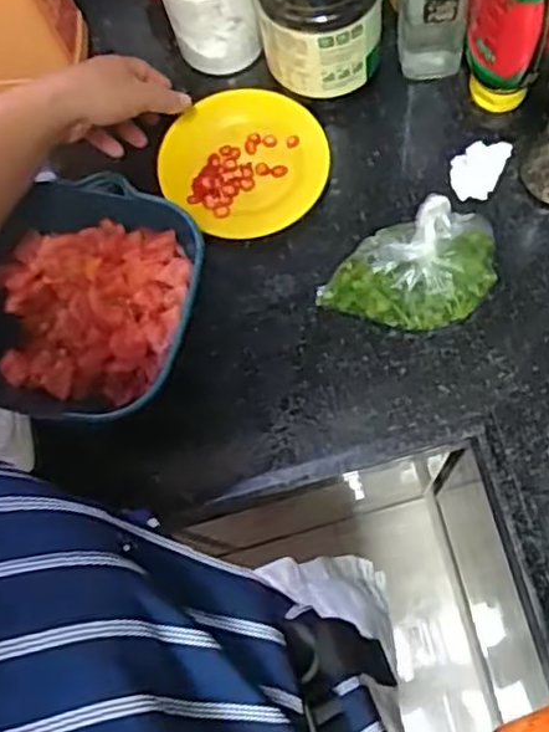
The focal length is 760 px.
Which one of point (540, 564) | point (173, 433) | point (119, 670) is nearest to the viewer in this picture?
point (119, 670)

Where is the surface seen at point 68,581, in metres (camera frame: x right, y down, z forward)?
(-0.067, 0.071, 0.274)

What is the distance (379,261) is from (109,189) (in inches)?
8.59

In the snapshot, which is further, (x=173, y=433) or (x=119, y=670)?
(x=173, y=433)

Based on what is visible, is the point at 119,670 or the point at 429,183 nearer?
the point at 119,670

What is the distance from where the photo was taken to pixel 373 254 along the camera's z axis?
59.3cm

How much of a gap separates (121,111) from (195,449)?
26.7 cm

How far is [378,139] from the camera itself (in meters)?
0.679

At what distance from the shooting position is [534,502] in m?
0.570

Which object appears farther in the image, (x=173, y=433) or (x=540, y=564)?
(x=173, y=433)

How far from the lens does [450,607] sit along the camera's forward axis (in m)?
1.294

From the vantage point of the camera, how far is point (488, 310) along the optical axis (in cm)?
61.6

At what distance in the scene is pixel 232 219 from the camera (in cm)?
66.4

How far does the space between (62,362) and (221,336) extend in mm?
123

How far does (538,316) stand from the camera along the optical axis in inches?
24.08

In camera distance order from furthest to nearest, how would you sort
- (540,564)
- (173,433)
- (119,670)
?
1. (173,433)
2. (540,564)
3. (119,670)

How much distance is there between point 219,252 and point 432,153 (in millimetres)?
217

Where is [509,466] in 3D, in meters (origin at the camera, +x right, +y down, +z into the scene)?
(0.184, 0.077, 0.579)

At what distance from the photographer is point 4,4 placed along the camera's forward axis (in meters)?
0.616

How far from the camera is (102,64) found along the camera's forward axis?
0.586 m

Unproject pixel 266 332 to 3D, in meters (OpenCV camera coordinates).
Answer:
(-0.005, -0.029, 0.635)

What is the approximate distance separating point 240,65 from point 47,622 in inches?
22.87

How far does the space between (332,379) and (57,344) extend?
0.711 ft
